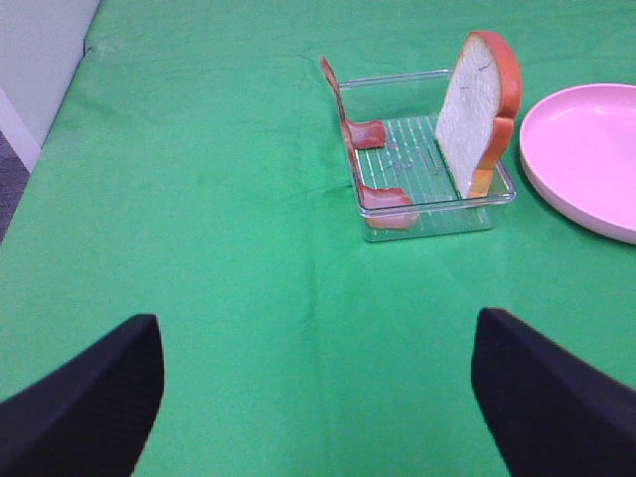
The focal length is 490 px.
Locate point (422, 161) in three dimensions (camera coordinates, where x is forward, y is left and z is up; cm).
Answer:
(51.1, -11.1, 5.8)

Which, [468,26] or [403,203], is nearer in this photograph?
[403,203]

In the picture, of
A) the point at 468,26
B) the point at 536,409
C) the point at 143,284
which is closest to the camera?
the point at 536,409

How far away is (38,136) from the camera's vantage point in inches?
21.72

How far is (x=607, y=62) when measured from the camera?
0.611 metres

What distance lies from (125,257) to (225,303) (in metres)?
0.109

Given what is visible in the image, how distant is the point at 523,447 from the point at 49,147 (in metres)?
0.581

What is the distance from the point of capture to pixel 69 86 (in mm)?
630

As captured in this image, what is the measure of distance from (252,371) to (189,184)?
217 mm

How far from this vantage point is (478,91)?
42.3 cm

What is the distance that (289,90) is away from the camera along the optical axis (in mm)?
604

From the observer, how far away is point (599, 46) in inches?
24.98

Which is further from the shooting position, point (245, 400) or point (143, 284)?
point (143, 284)

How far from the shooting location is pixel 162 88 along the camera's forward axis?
24.29 inches

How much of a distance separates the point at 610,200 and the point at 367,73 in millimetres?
312

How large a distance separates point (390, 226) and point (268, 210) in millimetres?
121

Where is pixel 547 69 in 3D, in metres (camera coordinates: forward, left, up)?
(0.607, -0.283, 0.182)

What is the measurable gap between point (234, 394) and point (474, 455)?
171 millimetres

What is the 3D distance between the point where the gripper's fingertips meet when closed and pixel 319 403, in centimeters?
25.5

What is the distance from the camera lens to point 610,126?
0.521 metres

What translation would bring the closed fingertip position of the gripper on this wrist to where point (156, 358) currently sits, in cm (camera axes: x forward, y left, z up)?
(-0.5, 3.7, -0.1)

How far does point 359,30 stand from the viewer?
0.689 m

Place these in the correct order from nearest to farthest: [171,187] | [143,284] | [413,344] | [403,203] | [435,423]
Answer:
1. [435,423]
2. [413,344]
3. [143,284]
4. [403,203]
5. [171,187]

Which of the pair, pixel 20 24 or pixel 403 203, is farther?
pixel 20 24

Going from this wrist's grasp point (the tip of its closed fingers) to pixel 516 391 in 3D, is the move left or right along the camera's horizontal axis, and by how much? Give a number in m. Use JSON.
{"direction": "right", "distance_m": 0.040}

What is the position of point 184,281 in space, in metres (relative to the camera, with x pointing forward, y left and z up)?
(0.427, 0.115, -0.056)

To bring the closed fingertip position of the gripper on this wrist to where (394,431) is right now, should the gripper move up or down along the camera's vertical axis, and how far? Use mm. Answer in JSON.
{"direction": "down", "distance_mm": 116}
